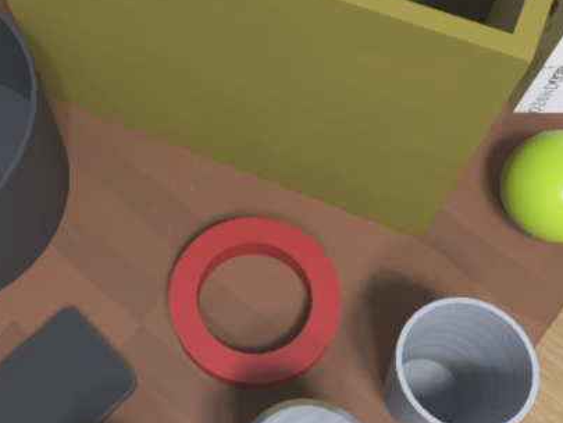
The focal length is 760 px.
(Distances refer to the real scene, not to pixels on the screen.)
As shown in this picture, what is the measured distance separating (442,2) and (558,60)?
0.117m

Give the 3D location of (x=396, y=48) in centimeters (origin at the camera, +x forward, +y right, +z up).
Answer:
(36.9, 5.4, 7.8)

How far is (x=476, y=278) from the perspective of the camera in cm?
53.9

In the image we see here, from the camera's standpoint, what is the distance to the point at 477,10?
60.4cm

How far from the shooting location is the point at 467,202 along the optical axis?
56.1 cm

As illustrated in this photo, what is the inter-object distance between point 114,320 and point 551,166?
301 millimetres

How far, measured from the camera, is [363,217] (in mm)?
550

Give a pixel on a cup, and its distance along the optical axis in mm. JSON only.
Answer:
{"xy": [460, 372], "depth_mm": 497}

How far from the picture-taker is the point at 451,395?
0.503 meters

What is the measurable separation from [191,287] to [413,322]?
0.152 metres

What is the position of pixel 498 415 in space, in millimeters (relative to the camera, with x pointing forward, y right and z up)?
(430, 116, -111)

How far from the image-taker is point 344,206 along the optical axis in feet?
1.792

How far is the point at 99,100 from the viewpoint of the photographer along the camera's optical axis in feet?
1.797

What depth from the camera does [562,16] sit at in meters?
0.506
